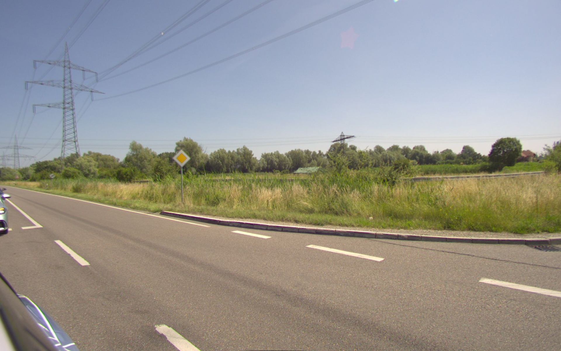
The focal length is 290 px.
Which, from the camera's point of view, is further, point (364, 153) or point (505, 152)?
point (505, 152)

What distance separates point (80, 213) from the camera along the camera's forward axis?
13.5 m

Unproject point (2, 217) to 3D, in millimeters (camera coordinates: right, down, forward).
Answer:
(-7578, 1160, 8073)

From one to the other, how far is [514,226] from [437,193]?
3.53m

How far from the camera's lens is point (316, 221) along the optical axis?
27.7 feet

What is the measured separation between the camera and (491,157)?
6521 centimetres

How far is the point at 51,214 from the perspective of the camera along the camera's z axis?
43.7 ft

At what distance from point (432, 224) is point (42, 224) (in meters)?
12.4

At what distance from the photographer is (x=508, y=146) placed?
208 feet

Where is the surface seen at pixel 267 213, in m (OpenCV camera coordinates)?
(-0.28, 1.25, 9.74)

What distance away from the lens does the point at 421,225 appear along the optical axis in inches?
306

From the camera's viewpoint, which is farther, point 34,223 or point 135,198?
point 135,198

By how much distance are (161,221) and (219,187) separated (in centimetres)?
520

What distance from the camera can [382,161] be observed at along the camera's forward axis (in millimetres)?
19927

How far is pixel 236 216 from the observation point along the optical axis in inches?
393

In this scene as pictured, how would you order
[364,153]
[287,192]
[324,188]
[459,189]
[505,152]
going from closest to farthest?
[459,189]
[324,188]
[287,192]
[364,153]
[505,152]

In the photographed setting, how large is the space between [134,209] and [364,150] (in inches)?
577

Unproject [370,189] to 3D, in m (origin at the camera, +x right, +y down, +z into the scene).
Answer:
(3.80, 0.57, 11.79)

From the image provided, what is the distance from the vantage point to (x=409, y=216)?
8466 mm

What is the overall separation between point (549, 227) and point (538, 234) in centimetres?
63

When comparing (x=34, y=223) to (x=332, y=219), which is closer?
(x=332, y=219)

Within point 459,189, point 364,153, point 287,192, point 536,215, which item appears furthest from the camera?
point 364,153

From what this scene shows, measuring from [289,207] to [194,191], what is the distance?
8166mm
